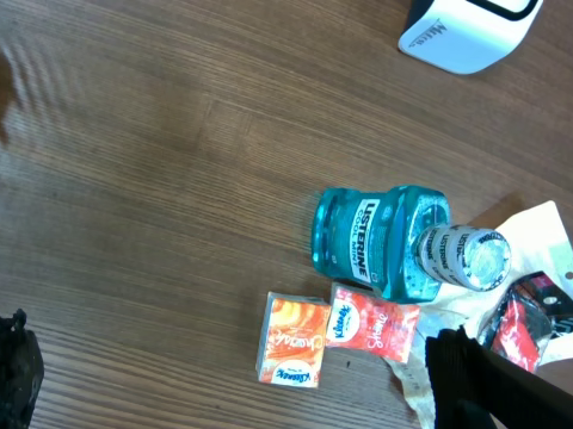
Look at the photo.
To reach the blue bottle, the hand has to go right.
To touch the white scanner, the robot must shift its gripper 19 cm right, 7 cm up and 28 cm forward.
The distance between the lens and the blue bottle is 24 cm.
